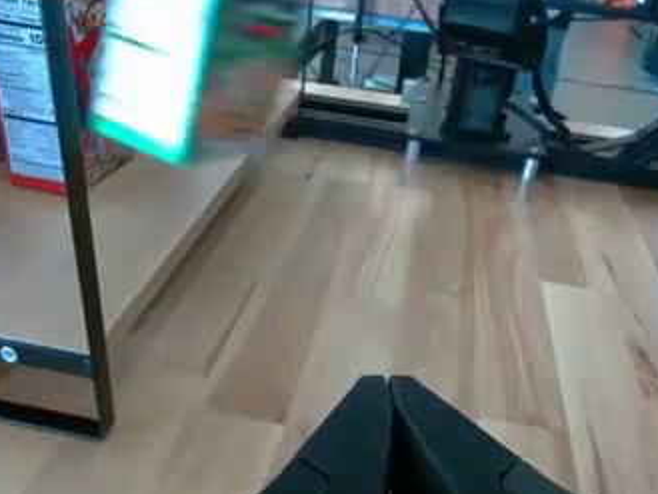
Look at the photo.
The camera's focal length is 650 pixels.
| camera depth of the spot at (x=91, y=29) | 36 cm |
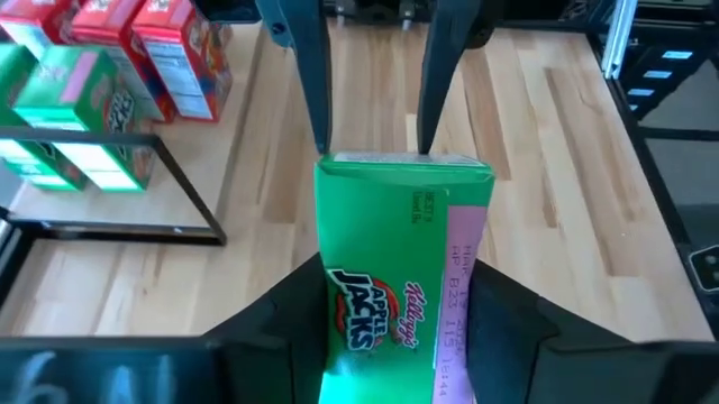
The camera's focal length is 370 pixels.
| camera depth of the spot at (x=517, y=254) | 41 cm |
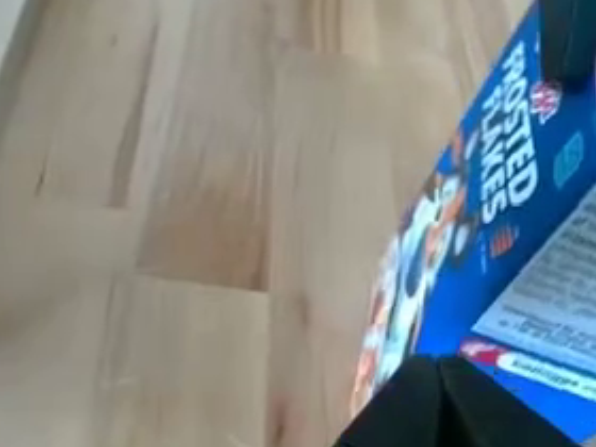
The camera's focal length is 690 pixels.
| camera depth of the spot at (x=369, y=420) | 8 cm |
